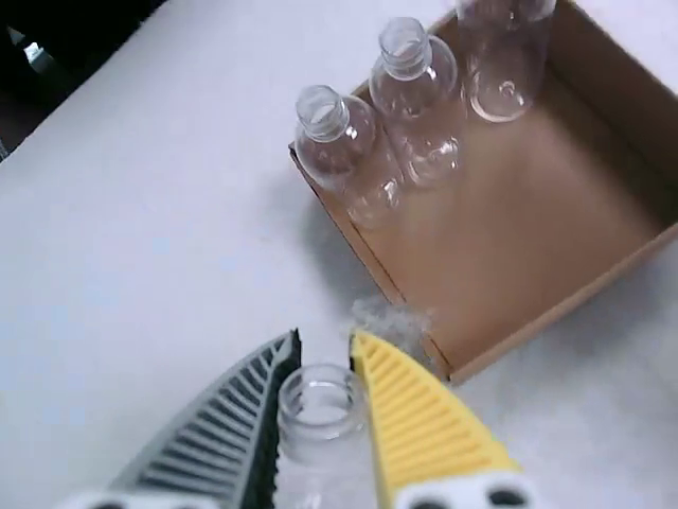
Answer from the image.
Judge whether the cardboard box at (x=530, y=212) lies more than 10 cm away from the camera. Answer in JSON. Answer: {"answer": true}
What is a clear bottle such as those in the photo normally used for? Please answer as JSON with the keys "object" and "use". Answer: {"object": "clear bottle", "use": "holding liquids"}
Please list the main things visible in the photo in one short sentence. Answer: The photo shows several clear bottles, an open brown box, and a gripper with one grey finger and one yellow finger.
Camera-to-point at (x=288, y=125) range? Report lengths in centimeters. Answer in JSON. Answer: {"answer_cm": 33}
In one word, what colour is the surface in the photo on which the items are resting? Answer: White
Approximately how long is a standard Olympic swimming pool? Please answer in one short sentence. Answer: A standard Olympic swimming pool is 50 metres long.
